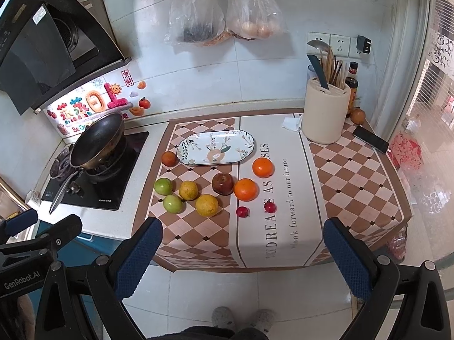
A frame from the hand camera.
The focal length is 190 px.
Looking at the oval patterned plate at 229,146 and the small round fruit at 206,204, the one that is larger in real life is the oval patterned plate.
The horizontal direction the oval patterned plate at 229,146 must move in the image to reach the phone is right.
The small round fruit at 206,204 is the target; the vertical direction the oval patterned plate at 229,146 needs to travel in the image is down.
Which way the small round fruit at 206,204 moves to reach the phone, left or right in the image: right.
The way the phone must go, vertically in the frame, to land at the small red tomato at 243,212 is down.
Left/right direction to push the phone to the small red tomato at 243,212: left.
